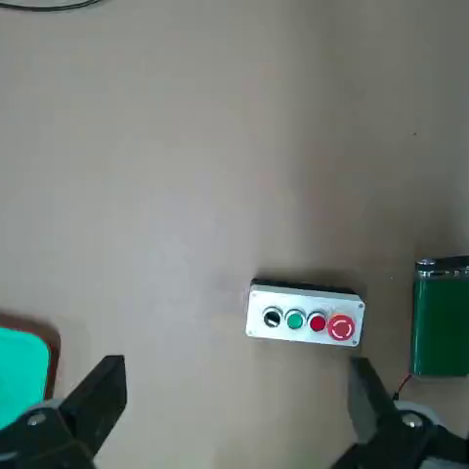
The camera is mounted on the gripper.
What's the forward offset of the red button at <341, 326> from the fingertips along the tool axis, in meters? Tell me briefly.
0.375 metres or so.
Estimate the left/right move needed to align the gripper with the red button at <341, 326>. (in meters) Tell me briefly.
Just about 0.119 metres to the right.
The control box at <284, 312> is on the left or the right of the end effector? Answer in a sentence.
I'm going with right.
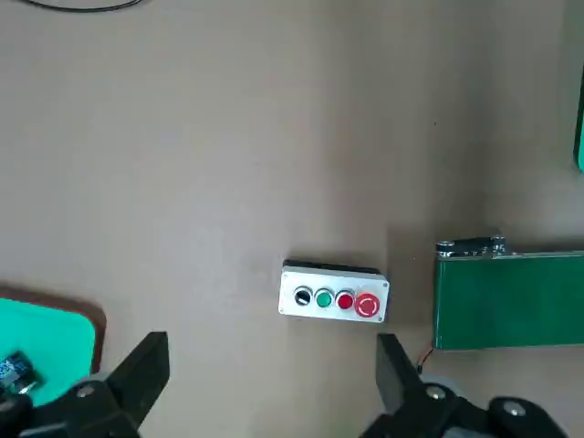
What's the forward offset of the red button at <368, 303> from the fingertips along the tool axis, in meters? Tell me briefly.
0.375 metres or so.
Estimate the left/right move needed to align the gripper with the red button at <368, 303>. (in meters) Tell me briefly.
Just about 0.116 metres to the right.
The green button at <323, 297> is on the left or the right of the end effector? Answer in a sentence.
I'm going with right.
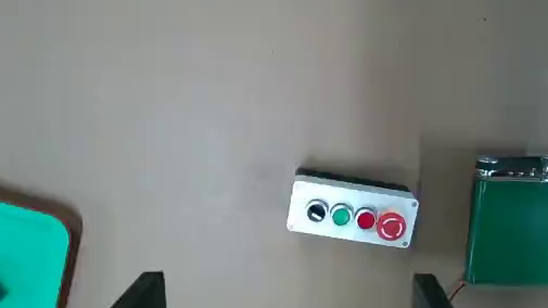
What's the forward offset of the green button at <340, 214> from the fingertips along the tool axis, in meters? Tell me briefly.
0.392 metres or so.
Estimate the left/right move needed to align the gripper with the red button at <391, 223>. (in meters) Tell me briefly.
Just about 0.102 metres to the right.
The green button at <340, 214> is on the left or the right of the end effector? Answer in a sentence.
I'm going with right.
